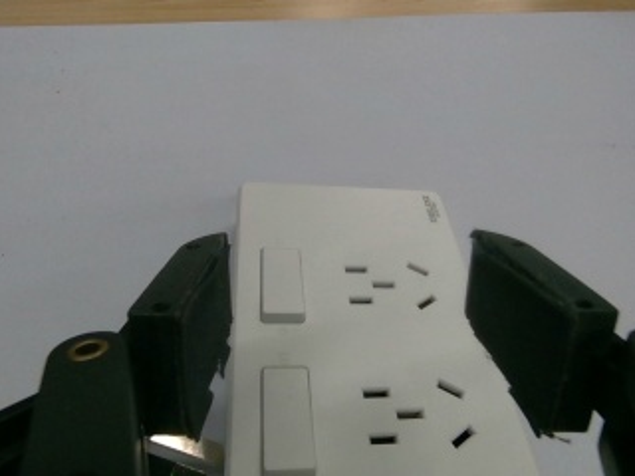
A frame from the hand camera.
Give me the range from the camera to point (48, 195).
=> roughly 19 cm
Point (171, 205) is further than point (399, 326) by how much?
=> roughly 5 cm
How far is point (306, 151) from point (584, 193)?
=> roughly 16 cm
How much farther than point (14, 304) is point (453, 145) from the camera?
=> roughly 10 cm
